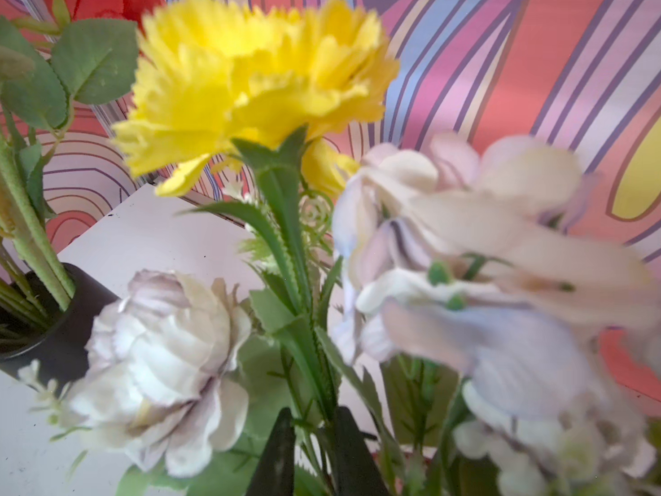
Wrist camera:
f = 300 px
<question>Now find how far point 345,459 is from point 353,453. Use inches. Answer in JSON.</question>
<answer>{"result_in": 0.1}</answer>
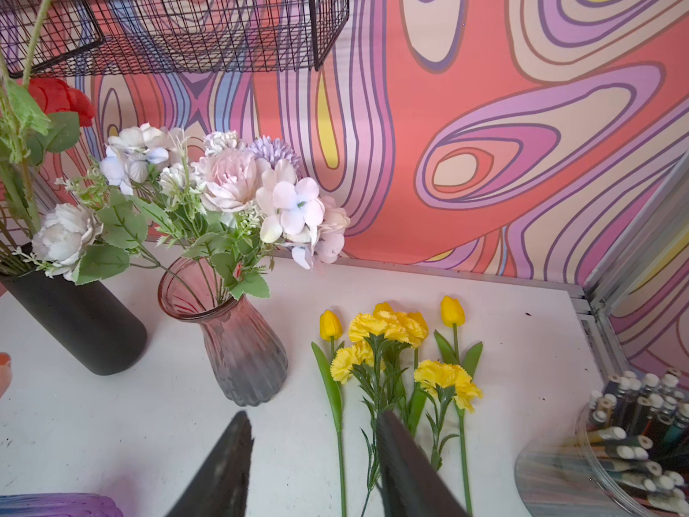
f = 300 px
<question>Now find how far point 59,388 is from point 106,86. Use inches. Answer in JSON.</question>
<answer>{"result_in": 19.4}</answer>
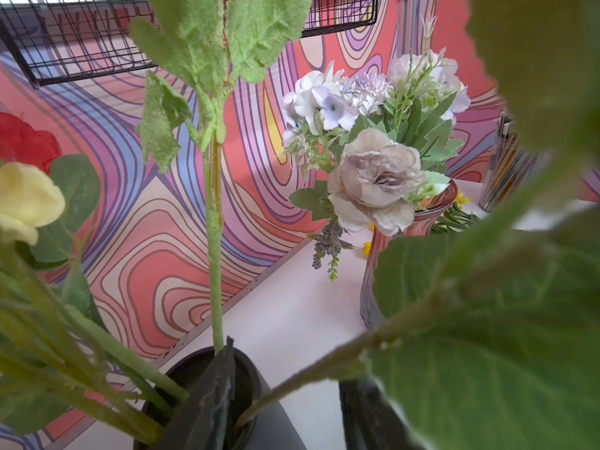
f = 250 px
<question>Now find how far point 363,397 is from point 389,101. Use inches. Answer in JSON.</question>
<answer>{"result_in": 10.2}</answer>
